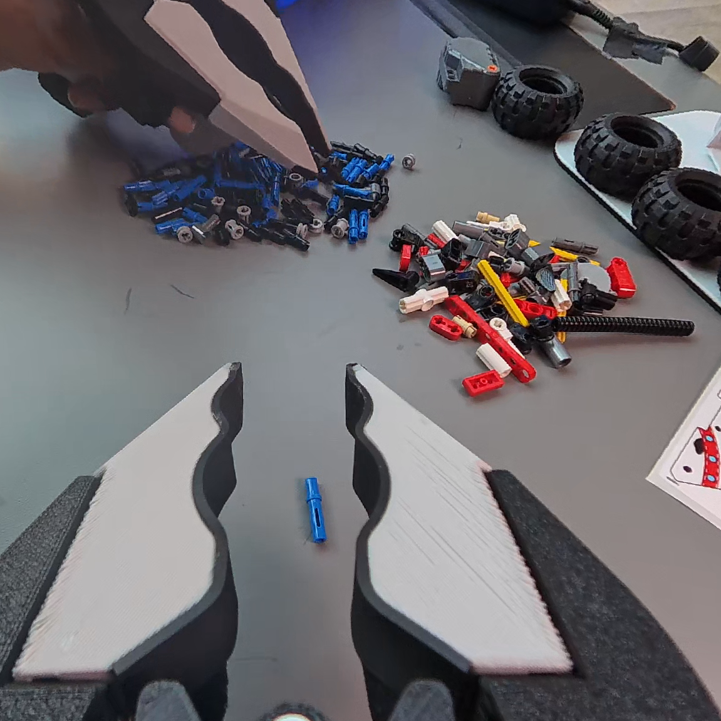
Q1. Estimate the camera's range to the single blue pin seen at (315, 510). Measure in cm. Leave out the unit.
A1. 17.4

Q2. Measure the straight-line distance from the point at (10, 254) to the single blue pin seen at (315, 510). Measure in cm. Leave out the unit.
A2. 19.6

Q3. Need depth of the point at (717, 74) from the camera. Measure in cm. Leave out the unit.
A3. 232.0

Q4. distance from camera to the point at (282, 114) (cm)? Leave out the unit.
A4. 26.1

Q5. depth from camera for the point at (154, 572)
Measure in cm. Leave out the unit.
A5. 6.8

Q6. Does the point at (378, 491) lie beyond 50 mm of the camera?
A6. Yes.

